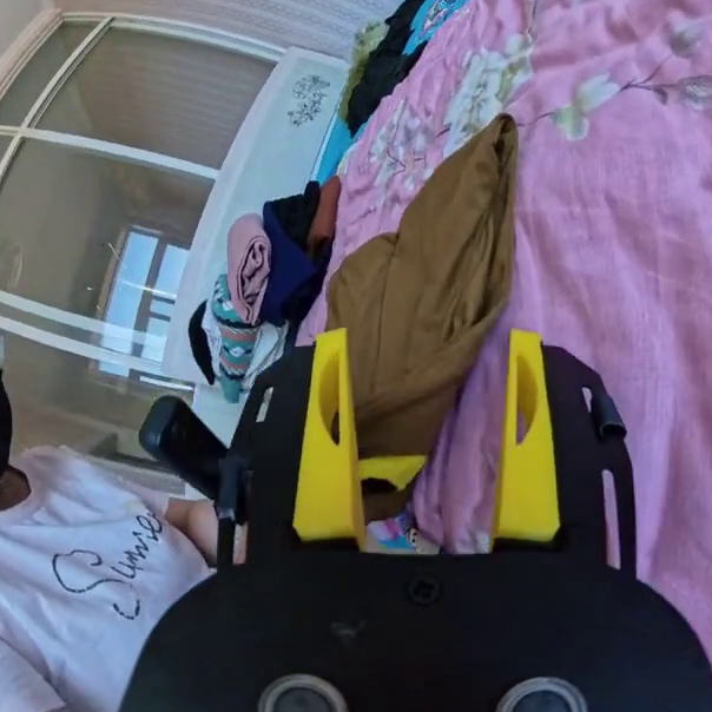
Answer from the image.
Question: Is the spot at pixel x=374, y=163 more remote from the camera than the spot at pixel x=703, y=360? Write 1 for yes and 0 for no.
Answer: 1

Question: For the spot at pixel x=344, y=175 and the spot at pixel x=283, y=134, which is farther from the camera?
Answer: the spot at pixel x=283, y=134

Question: Which is closer: the spot at pixel x=659, y=250, the spot at pixel x=496, y=193?
Answer: the spot at pixel x=659, y=250

Question: Compute the depth of the spot at pixel x=264, y=355 in camera coordinates. A rough figure will do. Don't use digits.
Answer: one hundred twenty-three centimetres

Question: Say how far the spot at pixel x=283, y=134 is from the spot at pixel x=703, y=360. A rough figure will do. Don't use digits.
Answer: two hundred twenty-one centimetres

Question: How far off is the spot at pixel x=659, y=250 from the spot at pixel x=374, y=163? A rough figure will do. Don't use digits.
Answer: seventy-four centimetres

